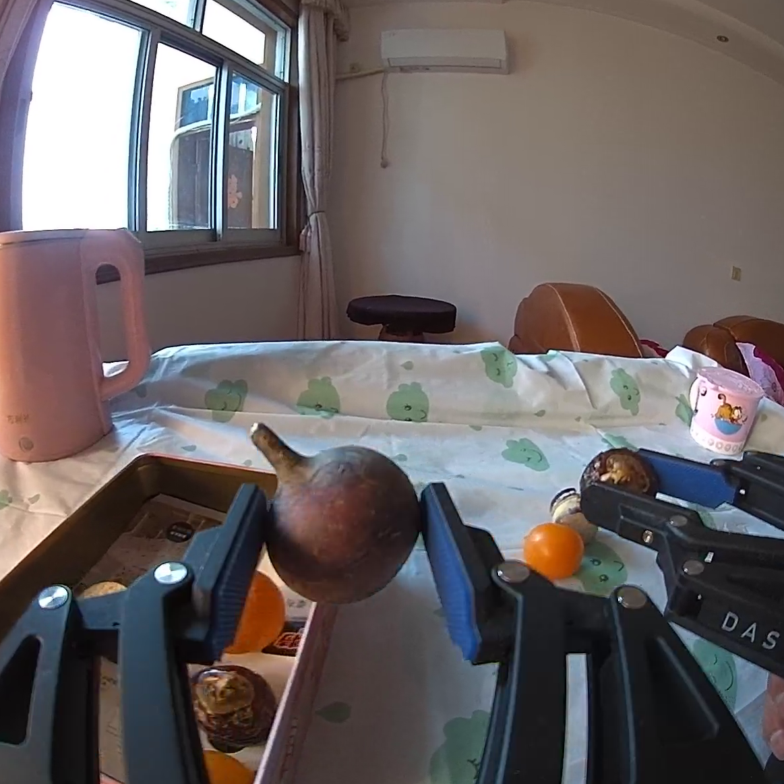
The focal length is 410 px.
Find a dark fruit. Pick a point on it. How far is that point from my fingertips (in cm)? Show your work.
Where the fingertips would meet: pixel (341, 496), depth ≈ 13.1 cm
Dark fruit: pixel (344, 522), depth ≈ 10.0 cm
Ahead = object depth - fingertip depth = 10.0 - 13.1 = -3.1 cm
Right of the fingertips ≈ 0.1 cm
Down from the fingertips ≈ -0.1 cm
Straight-line distance = √(ahead² + right² + down²) = √((-3.1)² + 0.1² + (-0.1)²) = 3.1 cm
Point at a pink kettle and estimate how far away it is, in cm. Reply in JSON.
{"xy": [48, 392], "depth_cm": 31.2}
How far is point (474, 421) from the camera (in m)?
0.421
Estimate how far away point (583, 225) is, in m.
2.065
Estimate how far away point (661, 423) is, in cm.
40.9
